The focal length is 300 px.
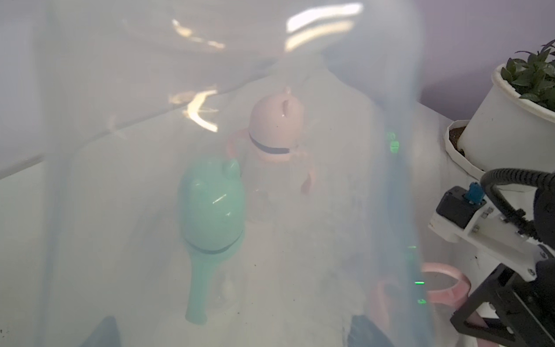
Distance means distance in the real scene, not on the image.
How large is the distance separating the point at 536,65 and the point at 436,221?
0.326m

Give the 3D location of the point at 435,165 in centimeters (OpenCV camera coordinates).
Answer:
(28.0, -1.5, 58.3)

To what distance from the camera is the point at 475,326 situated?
35.6cm

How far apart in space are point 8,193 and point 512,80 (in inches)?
31.12

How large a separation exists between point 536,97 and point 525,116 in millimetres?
29

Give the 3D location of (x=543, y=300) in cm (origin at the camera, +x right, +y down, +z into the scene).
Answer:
(22.1, 9.9, 28.9)

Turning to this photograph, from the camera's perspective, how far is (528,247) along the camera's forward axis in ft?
0.987

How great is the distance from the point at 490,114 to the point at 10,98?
0.750 metres

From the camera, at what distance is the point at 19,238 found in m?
0.349

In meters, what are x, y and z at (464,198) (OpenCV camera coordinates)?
(0.189, 0.023, 0.339)

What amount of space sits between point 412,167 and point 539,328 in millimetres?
318

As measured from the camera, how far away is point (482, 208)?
32.2cm

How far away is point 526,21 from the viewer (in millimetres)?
600

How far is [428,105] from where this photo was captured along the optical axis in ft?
2.544

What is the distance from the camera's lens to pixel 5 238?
13.64 inches

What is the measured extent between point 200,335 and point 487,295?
30.3cm

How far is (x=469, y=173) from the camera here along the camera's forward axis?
0.579 metres

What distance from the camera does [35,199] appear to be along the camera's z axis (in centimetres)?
39.0
